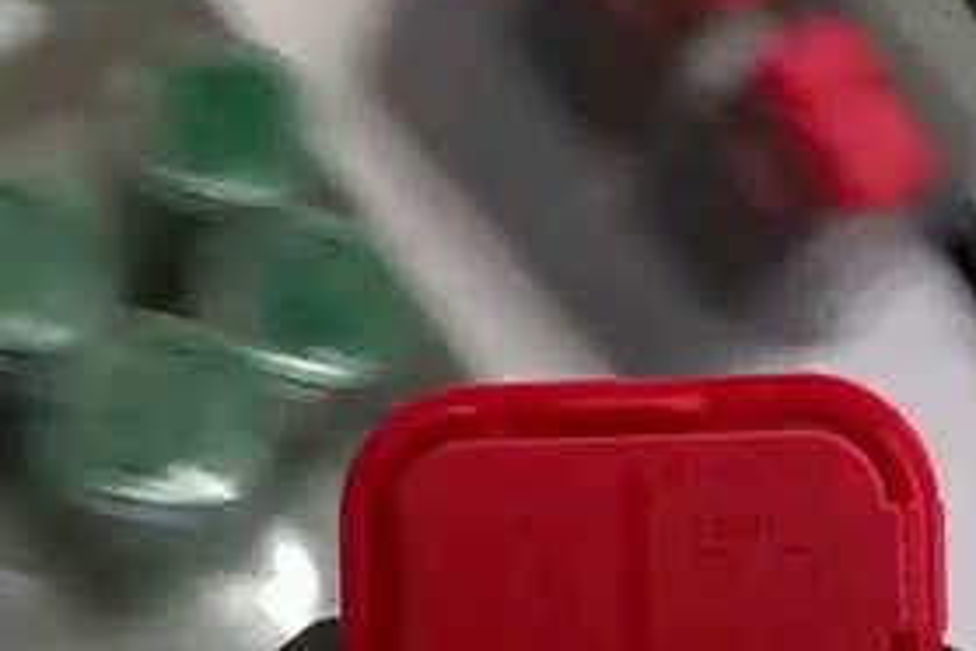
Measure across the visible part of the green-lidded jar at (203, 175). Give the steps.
Actual size ≈ 4.1 cm
Edge pixels: (127, 175), (306, 175)
Size in the image = 306 − 127 = 179 px
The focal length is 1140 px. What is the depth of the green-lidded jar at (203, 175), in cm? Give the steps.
Depth = focal length × actual size ÷ size in the image = 1140 × 4.1 ÷ 179 = 26.1 cm
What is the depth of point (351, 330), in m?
0.272
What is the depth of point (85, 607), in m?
0.336
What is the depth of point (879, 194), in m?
0.381
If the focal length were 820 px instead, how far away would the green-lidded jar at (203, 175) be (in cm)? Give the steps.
Depth = focal length × actual size ÷ size in the image = 820 × 4.1 ÷ 179 = 18.8 cm
